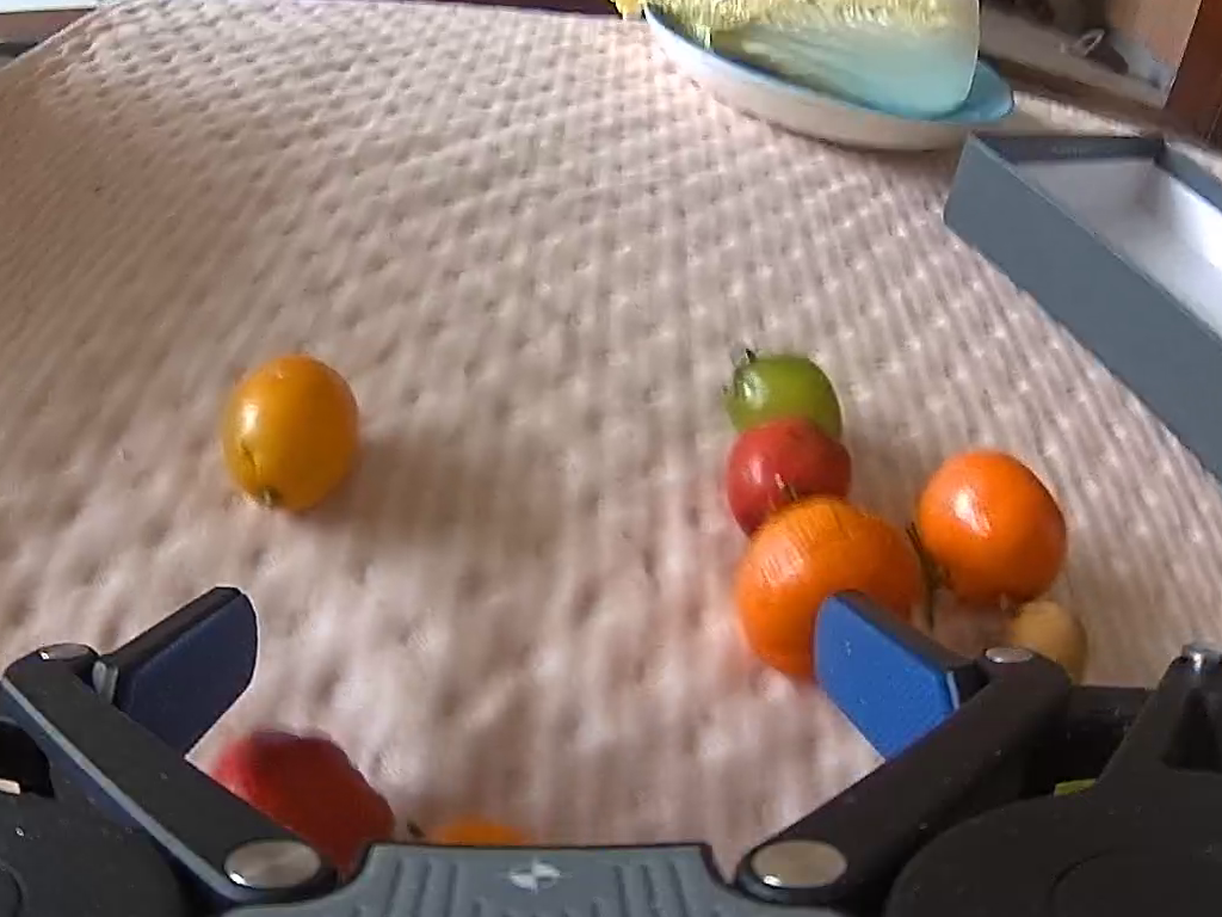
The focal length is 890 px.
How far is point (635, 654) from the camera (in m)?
0.185
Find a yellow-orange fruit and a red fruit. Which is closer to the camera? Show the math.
Yellow-orange fruit: pixel (289, 431), depth ≈ 19.2 cm
Red fruit: pixel (302, 786), depth ≈ 12.8 cm
Depths: 12.8 < 19.2
Closer: red fruit
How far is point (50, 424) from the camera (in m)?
0.215
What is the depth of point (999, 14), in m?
2.634
